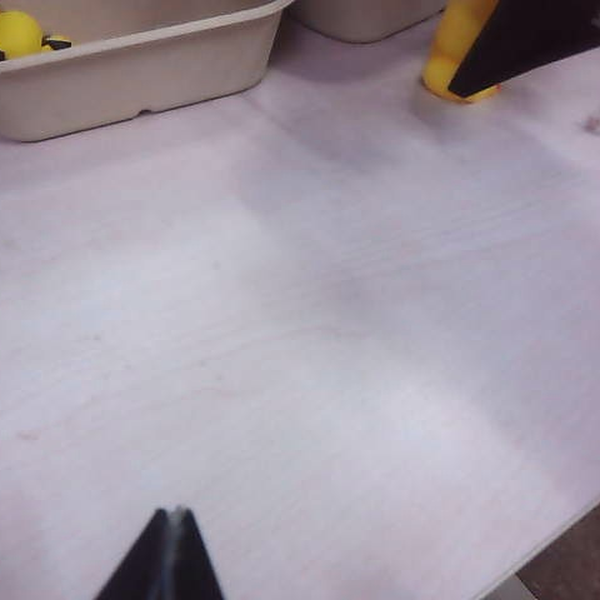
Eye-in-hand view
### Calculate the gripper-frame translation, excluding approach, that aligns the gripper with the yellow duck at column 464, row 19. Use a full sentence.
Aligning the claw with the yellow duck at column 464, row 19 in the gripper frame takes 0.119 meters to the right and 0.065 meters up.

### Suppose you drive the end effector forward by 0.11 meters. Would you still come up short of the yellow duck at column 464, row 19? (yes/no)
Yes

